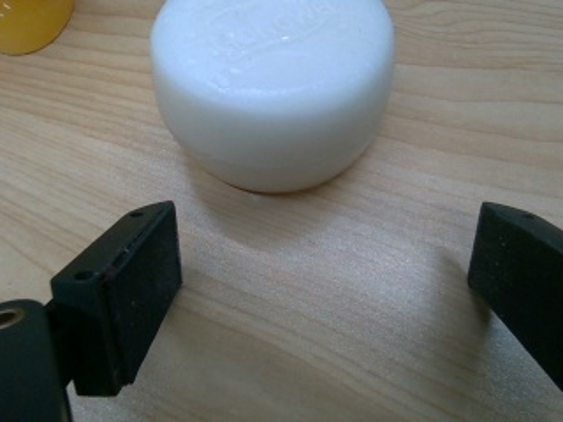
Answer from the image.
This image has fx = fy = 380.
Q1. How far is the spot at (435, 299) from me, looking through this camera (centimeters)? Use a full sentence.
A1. Along the camera's viewing axis, the spot at (435, 299) is 10.0 centimeters out.

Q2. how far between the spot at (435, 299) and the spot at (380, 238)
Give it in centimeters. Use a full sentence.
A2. Taking depth into account, the spot at (435, 299) and the spot at (380, 238) are 2.2 centimeters apart.

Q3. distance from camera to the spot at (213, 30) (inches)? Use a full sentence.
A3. The spot at (213, 30) appears at a camera distance of 3.7 inches.

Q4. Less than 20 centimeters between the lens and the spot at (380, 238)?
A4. Yes

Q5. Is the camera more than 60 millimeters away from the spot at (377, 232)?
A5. Yes

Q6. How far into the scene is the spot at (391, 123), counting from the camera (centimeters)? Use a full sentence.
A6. The depth of the spot at (391, 123) is 12.7 centimeters.

